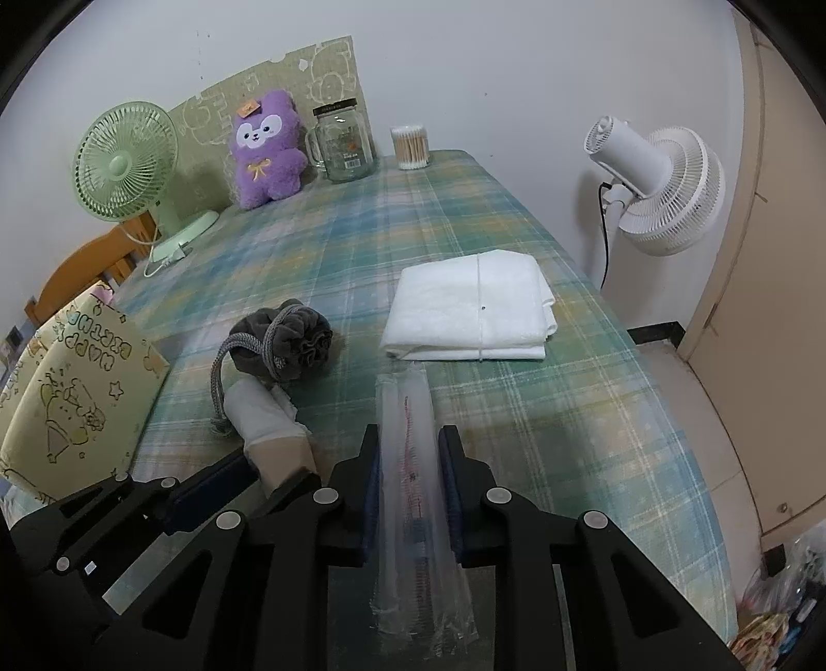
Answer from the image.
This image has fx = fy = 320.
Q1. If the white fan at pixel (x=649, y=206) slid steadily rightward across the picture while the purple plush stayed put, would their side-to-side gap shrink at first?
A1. no

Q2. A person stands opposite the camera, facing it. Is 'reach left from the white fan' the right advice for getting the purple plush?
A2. no

